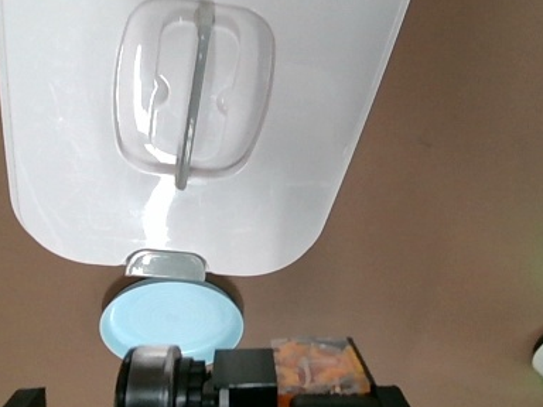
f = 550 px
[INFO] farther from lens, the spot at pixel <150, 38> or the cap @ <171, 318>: the cap @ <171, 318>
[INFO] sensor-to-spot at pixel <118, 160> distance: 37.1 cm
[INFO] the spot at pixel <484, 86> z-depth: 54.6 cm
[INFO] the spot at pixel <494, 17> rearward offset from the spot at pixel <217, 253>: 6.9 cm
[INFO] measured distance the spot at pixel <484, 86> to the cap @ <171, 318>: 45.5 cm
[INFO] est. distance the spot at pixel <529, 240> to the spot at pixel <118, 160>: 53.6 cm
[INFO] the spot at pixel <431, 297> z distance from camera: 74.3 cm
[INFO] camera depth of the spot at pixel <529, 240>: 69.0 cm
